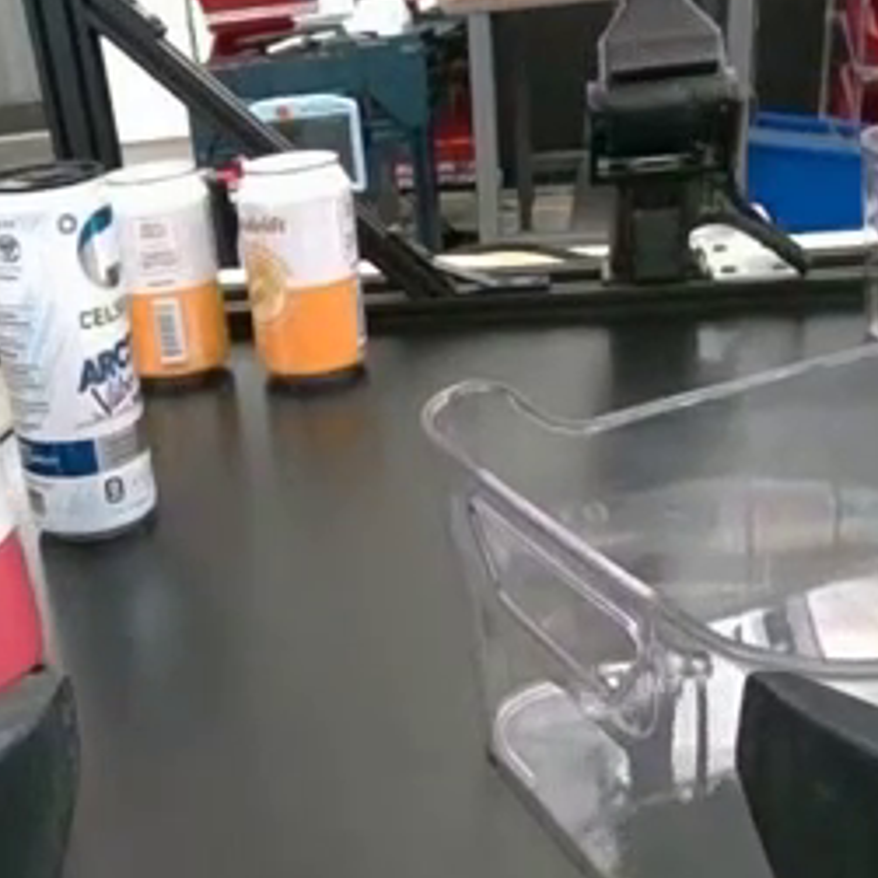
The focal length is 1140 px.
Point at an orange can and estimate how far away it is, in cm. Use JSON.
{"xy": [295, 201], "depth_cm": 61.5}
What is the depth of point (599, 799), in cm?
32.3
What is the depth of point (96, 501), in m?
0.496
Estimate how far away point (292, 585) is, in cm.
45.8
